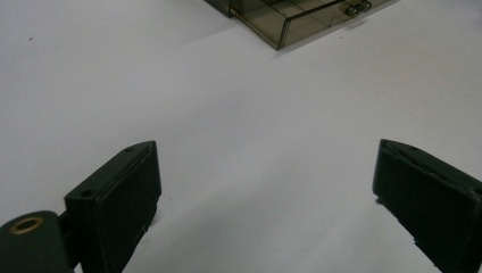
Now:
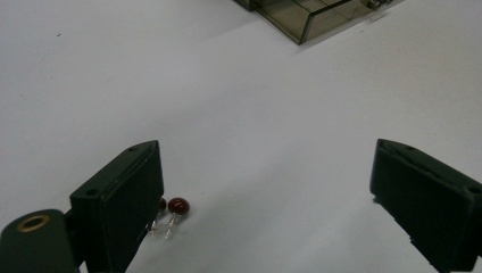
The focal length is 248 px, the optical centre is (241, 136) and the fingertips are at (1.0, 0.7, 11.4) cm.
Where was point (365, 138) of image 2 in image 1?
[356, 141]
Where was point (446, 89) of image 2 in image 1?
[421, 92]
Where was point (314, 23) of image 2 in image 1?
[291, 28]
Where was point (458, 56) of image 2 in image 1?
[433, 61]
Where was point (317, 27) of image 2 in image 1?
[295, 33]
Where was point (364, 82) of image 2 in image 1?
[342, 87]
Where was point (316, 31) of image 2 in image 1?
[294, 37]
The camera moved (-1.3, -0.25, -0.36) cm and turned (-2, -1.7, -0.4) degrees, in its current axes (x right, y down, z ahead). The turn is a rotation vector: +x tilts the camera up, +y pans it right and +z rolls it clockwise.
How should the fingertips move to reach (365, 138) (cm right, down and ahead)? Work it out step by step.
Match in image 1: (356, 141)
Lens distortion: too large to triangulate
Depth by eye: about 17.5 cm
Right of the camera = (x - centre x) * depth / focal length = (365 - 241) * 17.5 / 248 = 8.8 cm
Down from the camera = (y - centre y) * depth / focal length = (138 - 136) * 17.5 / 248 = 0.1 cm
From the fingertips = (right, down, depth) - fingertips = (8.8, 0.1, 17.5) - (1.0, 0.7, 11.4) = (7.8, -0.6, 6.1) cm
Is that point where the fingertips would close? no
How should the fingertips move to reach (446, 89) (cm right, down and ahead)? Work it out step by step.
Match in image 1: (421, 92)
Lens distortion: small
Corrected for the turn = (421, 92) rotated by (2, 1.7, 0.4) degrees = (434, 83)
Parallax in x = 434 - 446 = -12 px
Pixels from centre = 434 - 241 = 193 px
Depth = (focal length * move right - pixels from centre * move ahead) / parallax = (248 * (-1.3) - 193 * (-0.36)) / (-12) = (-322.4 - (-69.48)) / (-12) = -252.92 / (-12) = 21.1 cm
Right of the camera: about 17.7 cm
Down from the camera: about -4.1 cm
From the fingertips = (right, down, depth) - fingertips = (17.7, -4.1, 21.1) - (1.0, 0.7, 11.4) = (16.7, -4.8, 9.7) cm
Is that point where the fingertips would close? no
